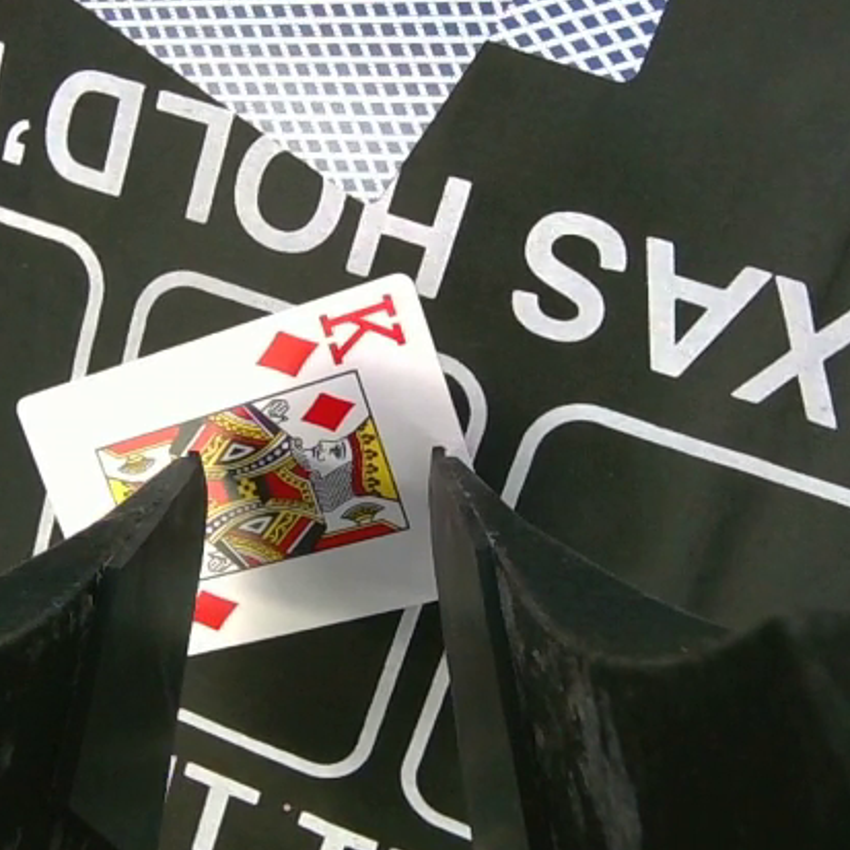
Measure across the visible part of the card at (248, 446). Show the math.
Physical size ≈ 6.2 cm
Edge pixels: (212, 336), (308, 628)
Apparent size = sqrt((308 - 212)^2 + (628 - 336)^2) = 307 px
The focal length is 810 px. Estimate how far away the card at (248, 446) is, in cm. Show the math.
Distance = focal length * physical size / apparent size = 810 * 6.2 / 307 = 16.4 cm
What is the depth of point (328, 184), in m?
0.15
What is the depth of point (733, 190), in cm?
13.4
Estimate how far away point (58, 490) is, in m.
0.17
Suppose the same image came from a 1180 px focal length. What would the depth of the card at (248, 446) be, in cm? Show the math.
Distance = focal length * physical size / apparent size = 1180 * 6.2 / 307 = 23.8 cm
